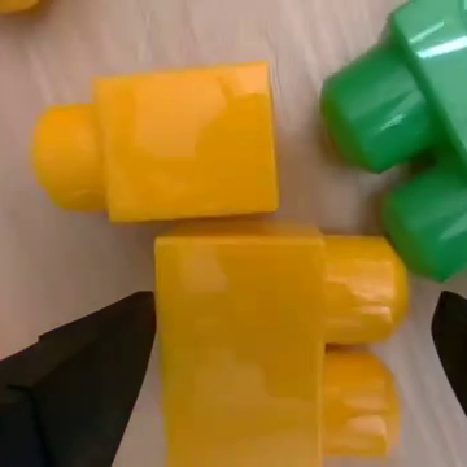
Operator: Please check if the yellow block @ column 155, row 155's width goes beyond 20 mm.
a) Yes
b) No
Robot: a
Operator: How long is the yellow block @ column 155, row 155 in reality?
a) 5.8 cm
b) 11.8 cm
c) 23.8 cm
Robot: a
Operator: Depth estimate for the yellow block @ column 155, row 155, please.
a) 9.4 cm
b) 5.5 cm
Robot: a
